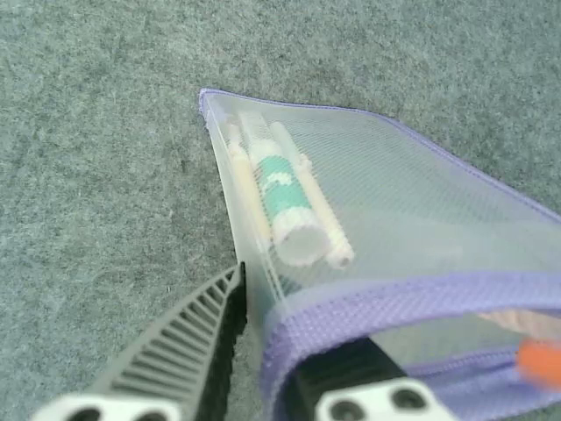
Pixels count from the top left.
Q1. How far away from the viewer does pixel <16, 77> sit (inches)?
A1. Approx. 9.1 inches

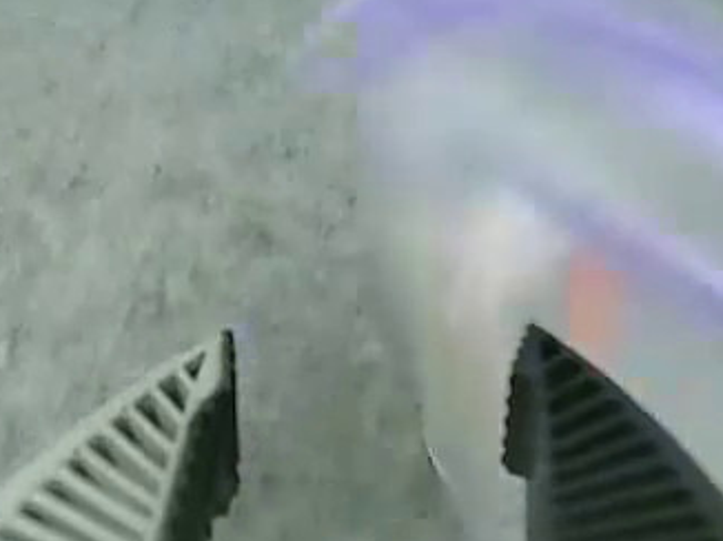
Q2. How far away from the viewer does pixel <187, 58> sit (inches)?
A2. Approx. 15.0 inches

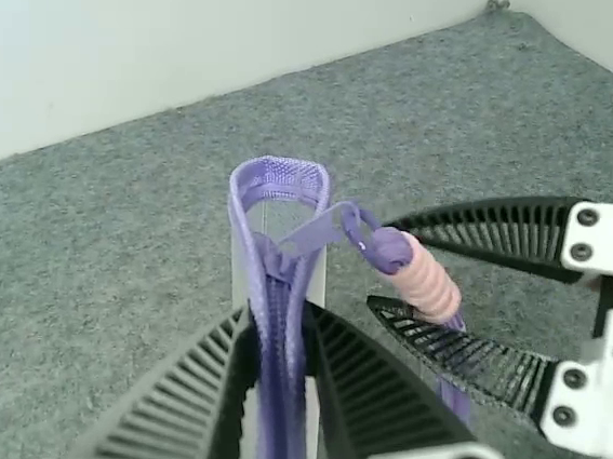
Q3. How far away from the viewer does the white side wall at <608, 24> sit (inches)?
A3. Approx. 25.8 inches

